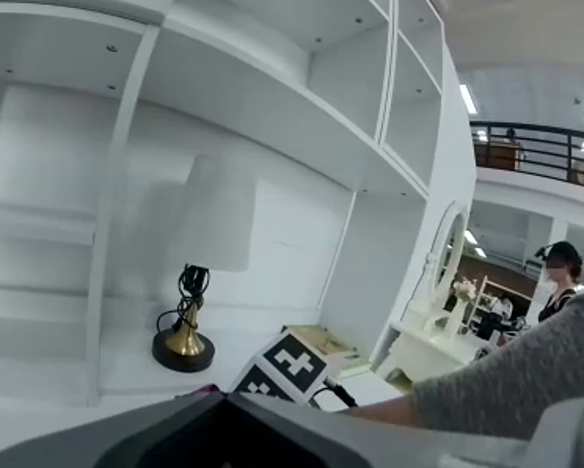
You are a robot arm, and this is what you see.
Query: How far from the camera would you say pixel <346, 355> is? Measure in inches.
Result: 25.1 inches
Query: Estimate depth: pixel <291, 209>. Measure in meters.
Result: 0.674 meters
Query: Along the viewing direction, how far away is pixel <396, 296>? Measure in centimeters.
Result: 65.7 centimeters
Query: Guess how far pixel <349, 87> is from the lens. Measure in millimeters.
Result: 519 millimeters
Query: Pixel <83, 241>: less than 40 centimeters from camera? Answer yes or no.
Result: yes
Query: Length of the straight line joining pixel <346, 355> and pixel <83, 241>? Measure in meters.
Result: 0.681 meters
